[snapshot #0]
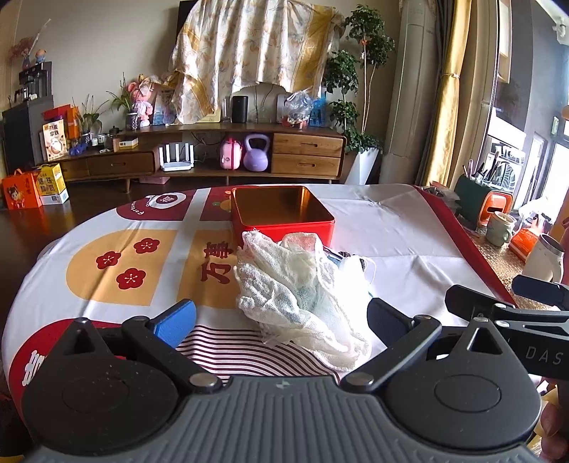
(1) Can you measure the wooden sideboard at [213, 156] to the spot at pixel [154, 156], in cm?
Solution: 49.1 cm
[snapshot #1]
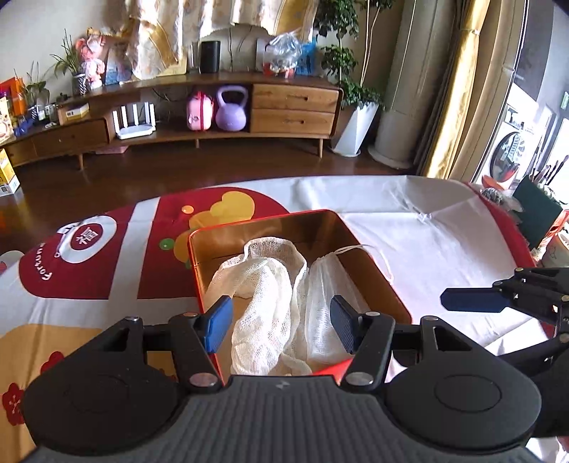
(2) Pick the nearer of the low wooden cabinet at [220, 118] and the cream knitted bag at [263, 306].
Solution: the cream knitted bag
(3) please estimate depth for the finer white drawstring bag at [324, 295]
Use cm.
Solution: 25.9 cm
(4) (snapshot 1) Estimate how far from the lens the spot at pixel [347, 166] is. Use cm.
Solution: 159.5 cm
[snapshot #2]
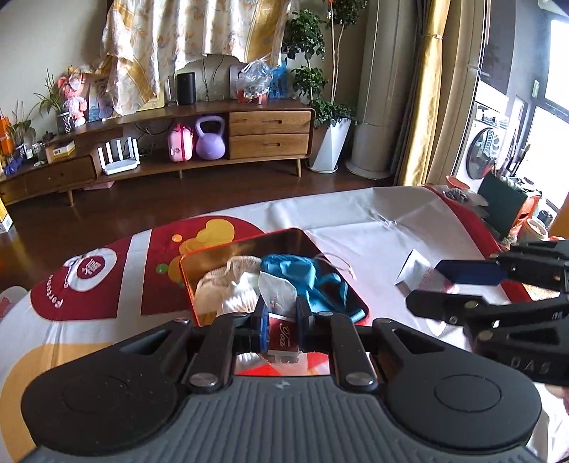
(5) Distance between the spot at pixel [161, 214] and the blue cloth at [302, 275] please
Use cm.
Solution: 123.6 cm
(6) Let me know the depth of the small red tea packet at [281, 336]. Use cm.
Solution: 11.5 cm
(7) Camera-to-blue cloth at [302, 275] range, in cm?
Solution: 29.5 cm
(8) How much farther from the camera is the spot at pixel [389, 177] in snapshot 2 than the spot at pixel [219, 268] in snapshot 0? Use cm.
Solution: 132.7 cm
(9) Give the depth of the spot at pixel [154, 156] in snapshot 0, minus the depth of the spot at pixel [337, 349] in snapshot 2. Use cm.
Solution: 156.0 cm
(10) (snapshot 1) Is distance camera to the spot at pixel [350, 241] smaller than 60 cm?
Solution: yes
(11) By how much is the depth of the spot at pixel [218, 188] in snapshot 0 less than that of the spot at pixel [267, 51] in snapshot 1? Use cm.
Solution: 53.9 cm
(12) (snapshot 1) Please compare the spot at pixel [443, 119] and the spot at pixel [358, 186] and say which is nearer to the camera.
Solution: the spot at pixel [358, 186]
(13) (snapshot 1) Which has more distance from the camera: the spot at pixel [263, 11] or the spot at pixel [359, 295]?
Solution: the spot at pixel [263, 11]
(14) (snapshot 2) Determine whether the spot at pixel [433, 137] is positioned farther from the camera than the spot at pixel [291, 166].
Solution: no
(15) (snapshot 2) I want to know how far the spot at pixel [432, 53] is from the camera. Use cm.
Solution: 110.3 cm
